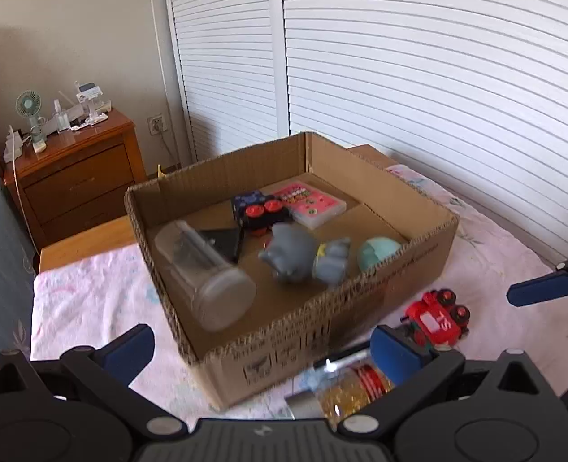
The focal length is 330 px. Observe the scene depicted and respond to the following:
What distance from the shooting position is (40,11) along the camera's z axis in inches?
31.78

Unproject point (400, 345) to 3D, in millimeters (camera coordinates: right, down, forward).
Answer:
(42, 40, 109)

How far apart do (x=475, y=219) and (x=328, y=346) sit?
0.910 ft

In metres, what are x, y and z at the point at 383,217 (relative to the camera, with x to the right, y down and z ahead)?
(0.113, -0.016, 0.364)

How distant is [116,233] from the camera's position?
1.312ft

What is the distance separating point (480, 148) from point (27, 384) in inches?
23.78

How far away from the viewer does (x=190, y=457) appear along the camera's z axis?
45 millimetres

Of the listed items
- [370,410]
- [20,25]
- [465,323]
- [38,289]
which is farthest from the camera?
[20,25]

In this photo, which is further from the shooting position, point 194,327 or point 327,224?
point 327,224

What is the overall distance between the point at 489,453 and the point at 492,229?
15.71 inches

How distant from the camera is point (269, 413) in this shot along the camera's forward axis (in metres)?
0.22

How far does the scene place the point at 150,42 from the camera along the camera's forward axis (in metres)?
1.20

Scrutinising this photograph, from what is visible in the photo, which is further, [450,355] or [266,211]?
[266,211]

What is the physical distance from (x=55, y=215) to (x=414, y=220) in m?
1.08

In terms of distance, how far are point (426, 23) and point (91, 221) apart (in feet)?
3.73

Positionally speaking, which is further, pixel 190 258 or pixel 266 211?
pixel 266 211

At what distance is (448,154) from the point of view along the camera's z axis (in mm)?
536

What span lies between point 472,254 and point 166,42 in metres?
1.42

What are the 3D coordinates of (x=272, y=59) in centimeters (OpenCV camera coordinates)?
(-2.5, -45.8, 80.7)

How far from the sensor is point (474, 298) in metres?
0.29

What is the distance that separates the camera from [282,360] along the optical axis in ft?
0.71

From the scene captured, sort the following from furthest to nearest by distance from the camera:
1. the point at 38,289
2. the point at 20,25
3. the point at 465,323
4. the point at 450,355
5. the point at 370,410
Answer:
the point at 20,25 > the point at 38,289 > the point at 465,323 > the point at 450,355 > the point at 370,410

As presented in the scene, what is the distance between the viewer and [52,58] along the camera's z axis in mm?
947
